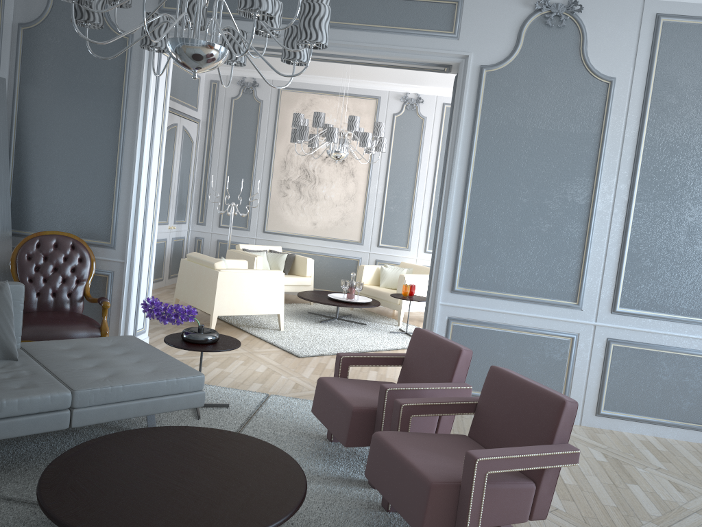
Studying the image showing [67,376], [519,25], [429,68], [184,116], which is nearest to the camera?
[67,376]

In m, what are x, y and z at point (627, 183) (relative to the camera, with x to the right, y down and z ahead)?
(1.71, -0.43, 3.76)

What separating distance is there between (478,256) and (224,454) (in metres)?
2.18

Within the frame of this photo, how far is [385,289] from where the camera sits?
6.84 m

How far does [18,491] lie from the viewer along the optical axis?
7.50 feet

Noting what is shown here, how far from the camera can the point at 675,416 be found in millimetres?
3815

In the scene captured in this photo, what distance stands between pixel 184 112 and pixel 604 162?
506 centimetres

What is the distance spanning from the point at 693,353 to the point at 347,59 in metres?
2.89

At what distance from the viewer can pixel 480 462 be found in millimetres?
1969

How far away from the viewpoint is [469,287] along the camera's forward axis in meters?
3.90

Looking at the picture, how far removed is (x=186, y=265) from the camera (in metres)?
5.61

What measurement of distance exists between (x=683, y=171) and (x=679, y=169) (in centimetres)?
3

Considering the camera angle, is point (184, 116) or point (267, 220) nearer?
point (184, 116)

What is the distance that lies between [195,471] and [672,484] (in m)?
2.44

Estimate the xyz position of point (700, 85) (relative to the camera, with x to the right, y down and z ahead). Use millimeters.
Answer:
(2114, -1010, 3671)

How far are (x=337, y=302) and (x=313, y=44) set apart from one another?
161 inches

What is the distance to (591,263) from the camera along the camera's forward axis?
381 centimetres

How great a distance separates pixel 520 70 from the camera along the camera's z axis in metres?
3.78

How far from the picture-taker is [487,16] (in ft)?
12.4

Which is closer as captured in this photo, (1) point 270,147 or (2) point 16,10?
(2) point 16,10

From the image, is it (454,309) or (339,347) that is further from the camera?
(339,347)

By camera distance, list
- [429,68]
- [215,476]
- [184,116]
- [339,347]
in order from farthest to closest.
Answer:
[184,116]
[339,347]
[429,68]
[215,476]

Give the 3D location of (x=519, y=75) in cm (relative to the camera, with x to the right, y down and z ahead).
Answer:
(105, -110, 378)
